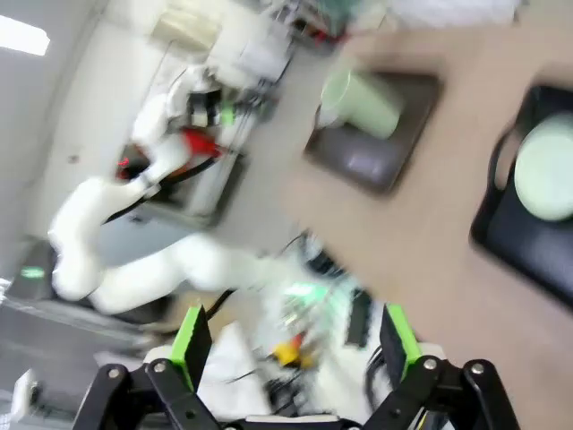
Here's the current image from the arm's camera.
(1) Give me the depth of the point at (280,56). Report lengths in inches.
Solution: 159.3 inches.
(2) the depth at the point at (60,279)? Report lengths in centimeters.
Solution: 53.9 centimeters.
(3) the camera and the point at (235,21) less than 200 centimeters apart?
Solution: No.
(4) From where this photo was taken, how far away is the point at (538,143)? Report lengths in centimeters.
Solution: 32.3 centimeters.
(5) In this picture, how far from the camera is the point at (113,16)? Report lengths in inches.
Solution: 128.3 inches.
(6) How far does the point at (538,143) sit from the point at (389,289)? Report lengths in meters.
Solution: 0.350 meters.
